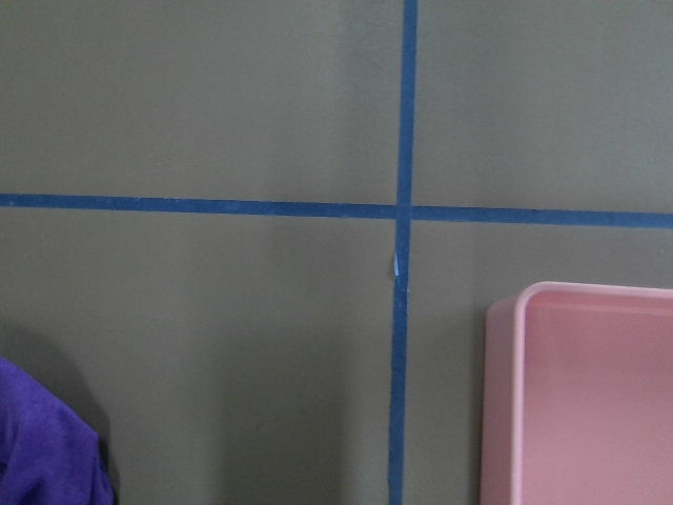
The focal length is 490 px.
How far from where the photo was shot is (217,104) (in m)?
0.344

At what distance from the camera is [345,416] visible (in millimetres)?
315

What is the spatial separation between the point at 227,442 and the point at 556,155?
11.29 inches

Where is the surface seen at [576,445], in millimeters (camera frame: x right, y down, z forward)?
(146, 119, 297)

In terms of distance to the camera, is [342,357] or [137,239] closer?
[342,357]

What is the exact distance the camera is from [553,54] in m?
0.324

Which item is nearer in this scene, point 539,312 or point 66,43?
point 539,312

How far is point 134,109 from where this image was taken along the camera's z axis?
1.149 feet

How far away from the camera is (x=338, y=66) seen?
0.338 metres

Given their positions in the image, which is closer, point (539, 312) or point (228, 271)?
point (539, 312)

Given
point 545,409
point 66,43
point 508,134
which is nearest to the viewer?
point 545,409

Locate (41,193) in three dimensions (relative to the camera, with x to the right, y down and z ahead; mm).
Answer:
(-215, -42, 352)

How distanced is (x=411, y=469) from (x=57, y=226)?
11.63 inches

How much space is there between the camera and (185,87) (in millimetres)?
348

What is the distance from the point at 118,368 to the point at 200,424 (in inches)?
2.72

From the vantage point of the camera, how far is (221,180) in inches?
13.34

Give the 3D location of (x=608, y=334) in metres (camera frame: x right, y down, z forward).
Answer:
(0.168, 0.052, 0.301)

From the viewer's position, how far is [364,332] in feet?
1.047

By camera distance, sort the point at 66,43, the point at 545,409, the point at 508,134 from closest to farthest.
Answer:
the point at 545,409 → the point at 508,134 → the point at 66,43

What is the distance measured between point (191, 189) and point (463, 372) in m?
0.220

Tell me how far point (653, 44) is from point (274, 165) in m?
0.263

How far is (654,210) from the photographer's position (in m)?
0.308

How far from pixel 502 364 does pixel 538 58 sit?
0.203 metres
